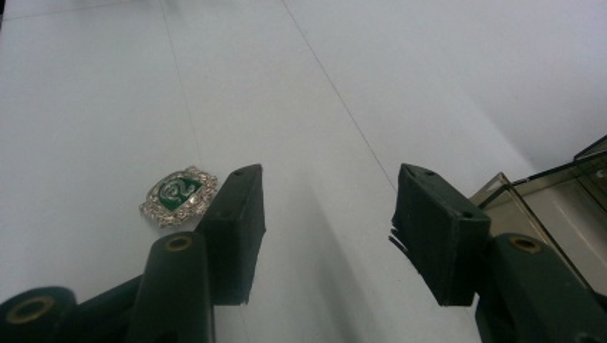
Q1. Which has the larger distance to the camera, the box located at (543, 193) or the surface at (350, 323)?
A. the surface at (350, 323)
B. the box located at (543, 193)
A1. B.

Q2. Depth of the surface at (297, 176) from the viewer?
A. 6.5 inches
B. 10.6 inches
A2. A.

Q3. How far back from the lens is the brooch located at (178, 195)?
A. 9.0 inches
B. 5.6 inches
C. 3.6 inches
D. 14.2 inches
A3. B.

Q4. How far away from the viewer does the surface at (543, 145) sit?
A. 7.4 inches
B. 13.6 inches
A4. A.

Q5. Give me the range from the camera to the surface at (584, 269).
A. 9.0 inches
B. 5.8 inches
A5. B.

Q6. Give me the direct distance from the surface at (282, 87) to the brooch located at (178, 195).
A. 3.8 inches
B. 8.2 inches
C. 2.6 inches
D. 5.6 inches
A6. A.

